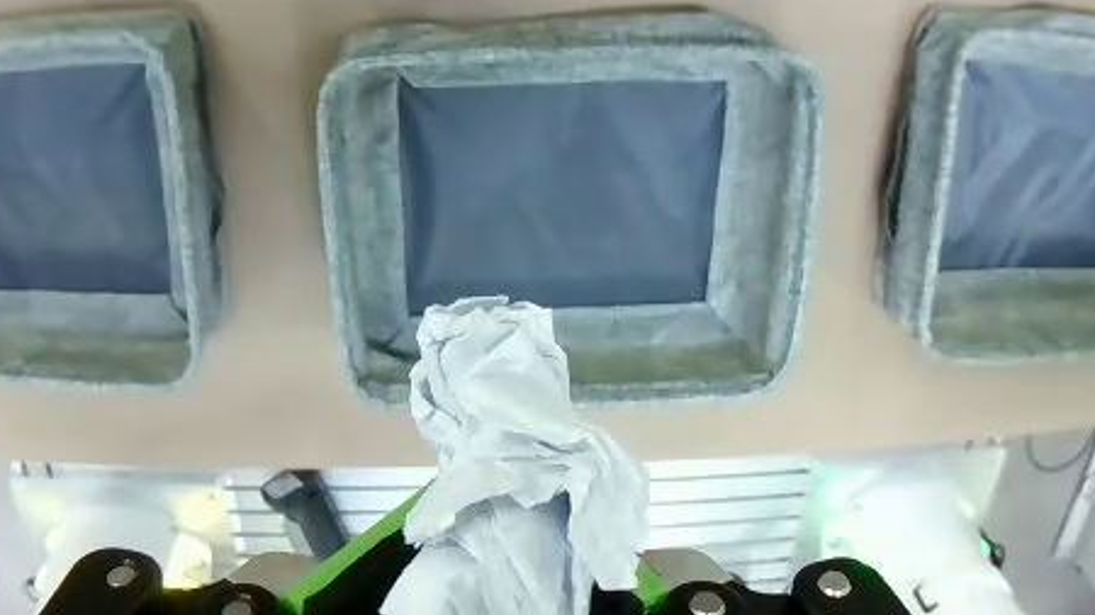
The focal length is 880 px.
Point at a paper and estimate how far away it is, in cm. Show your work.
Pixel: (529, 514)
Edges: (406, 538), (635, 566)
Span in the image = √((635 − 406)² + (566 − 538)²) = 231 px
Actual span ≈ 3.2 cm
Distance from the camera = focal length × actual span ÷ span in the image = 880 × 3.2 ÷ 231 = 12.2 cm
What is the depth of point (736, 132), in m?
0.538
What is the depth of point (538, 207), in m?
0.566
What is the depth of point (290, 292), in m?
0.597
